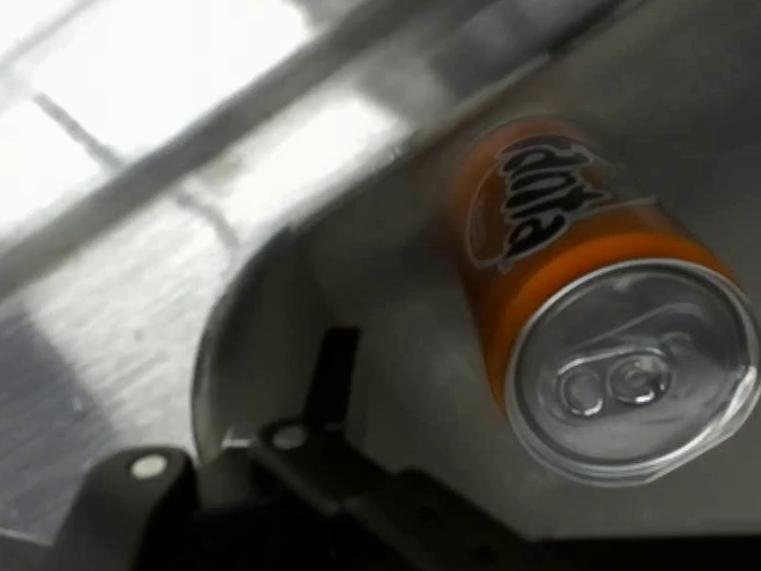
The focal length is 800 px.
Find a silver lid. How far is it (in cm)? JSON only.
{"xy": [635, 368], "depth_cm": 15.9}
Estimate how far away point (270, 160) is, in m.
0.118
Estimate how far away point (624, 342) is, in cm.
15.7
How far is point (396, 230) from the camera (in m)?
0.253
